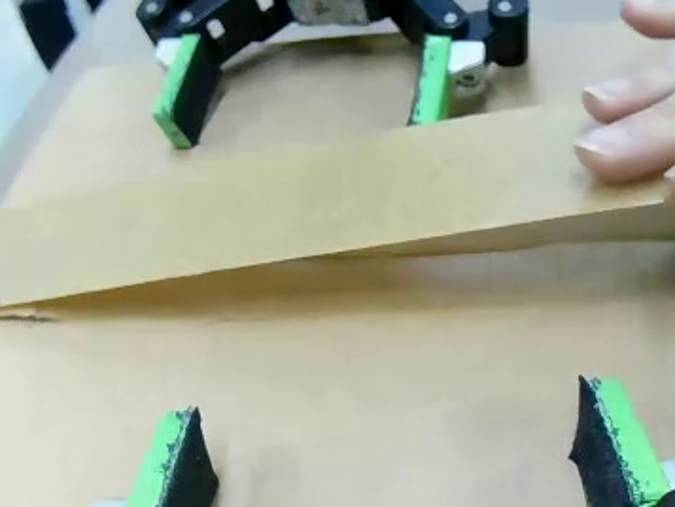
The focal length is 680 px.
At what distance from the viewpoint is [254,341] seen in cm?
18.4

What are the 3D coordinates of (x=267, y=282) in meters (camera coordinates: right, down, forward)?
(-0.020, 0.008, 0.198)

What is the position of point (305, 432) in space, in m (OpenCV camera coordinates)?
(-0.008, 0.043, 0.161)

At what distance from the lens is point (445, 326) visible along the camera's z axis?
17.7 centimetres

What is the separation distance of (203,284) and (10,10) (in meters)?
0.555

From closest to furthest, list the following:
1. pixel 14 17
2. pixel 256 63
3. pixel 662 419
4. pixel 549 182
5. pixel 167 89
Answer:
pixel 662 419
pixel 549 182
pixel 167 89
pixel 256 63
pixel 14 17

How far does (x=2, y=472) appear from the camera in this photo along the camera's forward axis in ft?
0.540

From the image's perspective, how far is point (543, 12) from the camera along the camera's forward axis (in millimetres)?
488

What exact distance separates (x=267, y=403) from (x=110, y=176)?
0.400 feet

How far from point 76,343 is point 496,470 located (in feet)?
0.409

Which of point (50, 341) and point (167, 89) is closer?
point (50, 341)

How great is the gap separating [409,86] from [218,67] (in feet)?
0.249

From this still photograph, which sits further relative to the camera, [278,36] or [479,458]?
[278,36]

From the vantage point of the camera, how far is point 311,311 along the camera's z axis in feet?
0.617

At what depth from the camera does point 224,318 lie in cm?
19.1

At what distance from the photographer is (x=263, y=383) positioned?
0.174m

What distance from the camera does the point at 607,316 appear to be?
0.556ft

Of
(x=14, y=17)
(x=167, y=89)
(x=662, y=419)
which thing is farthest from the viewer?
(x=14, y=17)

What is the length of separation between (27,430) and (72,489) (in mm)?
26

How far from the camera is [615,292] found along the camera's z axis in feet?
0.572

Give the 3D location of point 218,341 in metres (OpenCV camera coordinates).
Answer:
(-0.033, 0.024, 0.186)

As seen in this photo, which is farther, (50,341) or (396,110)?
(396,110)

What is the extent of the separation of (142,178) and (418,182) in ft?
0.356
